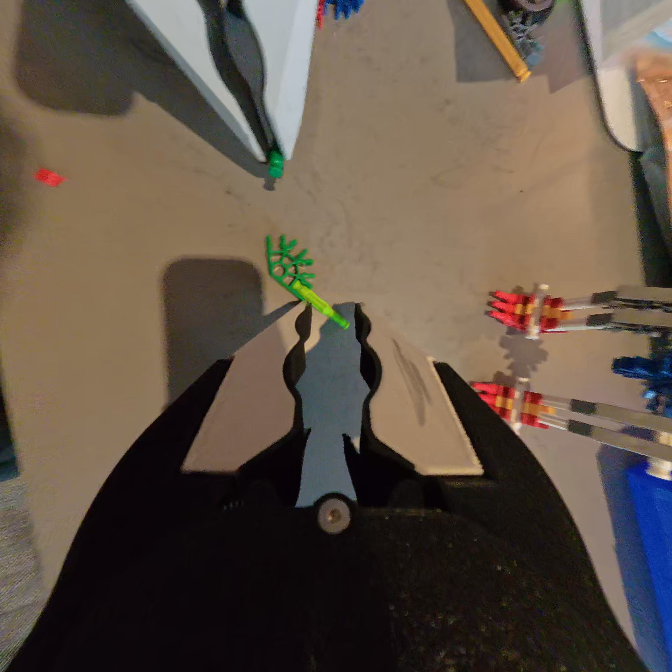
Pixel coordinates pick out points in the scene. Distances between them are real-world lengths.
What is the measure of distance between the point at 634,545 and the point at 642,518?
0.029 m

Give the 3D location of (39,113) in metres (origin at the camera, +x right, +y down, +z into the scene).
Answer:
(-0.138, -0.104, 0.132)

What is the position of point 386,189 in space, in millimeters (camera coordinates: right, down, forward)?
(30, -87, 168)

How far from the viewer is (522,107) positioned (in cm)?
18.8

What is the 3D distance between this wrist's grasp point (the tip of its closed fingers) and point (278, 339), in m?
0.054

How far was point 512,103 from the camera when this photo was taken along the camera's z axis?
0.187m

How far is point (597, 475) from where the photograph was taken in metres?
0.194

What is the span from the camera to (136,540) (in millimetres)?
51

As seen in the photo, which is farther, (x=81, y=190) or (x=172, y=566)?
(x=81, y=190)

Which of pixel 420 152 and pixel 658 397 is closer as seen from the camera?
pixel 658 397

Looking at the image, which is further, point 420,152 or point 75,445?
point 420,152

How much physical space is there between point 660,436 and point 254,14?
0.215m

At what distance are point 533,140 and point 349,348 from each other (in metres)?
0.189

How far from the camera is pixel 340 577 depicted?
0.044 meters

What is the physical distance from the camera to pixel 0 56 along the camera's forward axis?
129mm

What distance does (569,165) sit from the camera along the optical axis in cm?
19.5

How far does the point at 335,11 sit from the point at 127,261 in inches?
7.20

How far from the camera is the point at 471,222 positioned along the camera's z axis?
179mm

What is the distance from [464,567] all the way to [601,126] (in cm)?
29.7

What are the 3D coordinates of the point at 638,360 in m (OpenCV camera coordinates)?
(0.129, 0.011, 0.120)

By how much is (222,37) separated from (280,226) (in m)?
0.072

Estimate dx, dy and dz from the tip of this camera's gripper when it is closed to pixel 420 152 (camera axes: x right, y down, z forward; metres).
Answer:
(0.051, -0.097, 0.020)

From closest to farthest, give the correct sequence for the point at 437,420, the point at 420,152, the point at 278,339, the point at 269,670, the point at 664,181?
1. the point at 269,670
2. the point at 437,420
3. the point at 278,339
4. the point at 420,152
5. the point at 664,181

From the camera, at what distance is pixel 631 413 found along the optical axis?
120mm

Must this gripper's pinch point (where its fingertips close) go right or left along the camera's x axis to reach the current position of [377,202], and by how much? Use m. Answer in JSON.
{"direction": "right", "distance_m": 0.024}

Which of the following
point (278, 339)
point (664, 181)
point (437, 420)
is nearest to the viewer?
point (437, 420)

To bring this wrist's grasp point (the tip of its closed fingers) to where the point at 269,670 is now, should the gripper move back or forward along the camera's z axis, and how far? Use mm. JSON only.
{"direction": "back", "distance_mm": 116}
